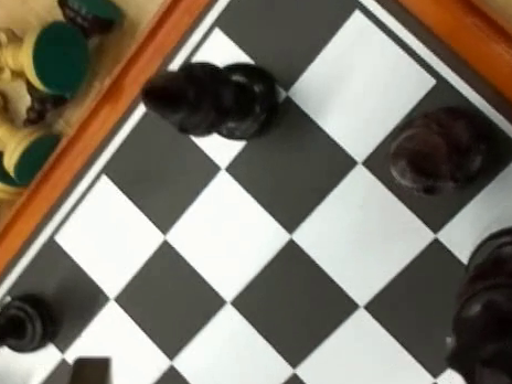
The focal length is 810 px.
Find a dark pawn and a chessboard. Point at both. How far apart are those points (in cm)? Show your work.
Dark pawn: pixel (209, 99), depth ≈ 26.5 cm
Chessboard: pixel (237, 265), depth ≈ 33.7 cm
Gap across the image ≈ 5.3 cm
Depth gap = 33.7 - 26.5 = 7.2 cm
Total distance = √(gap across the image² + depth gap²) = √(5.3² + 7.2²) = 8.9 cm
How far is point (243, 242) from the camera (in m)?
0.334
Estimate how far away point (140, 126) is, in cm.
34.3
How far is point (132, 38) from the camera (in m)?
0.355
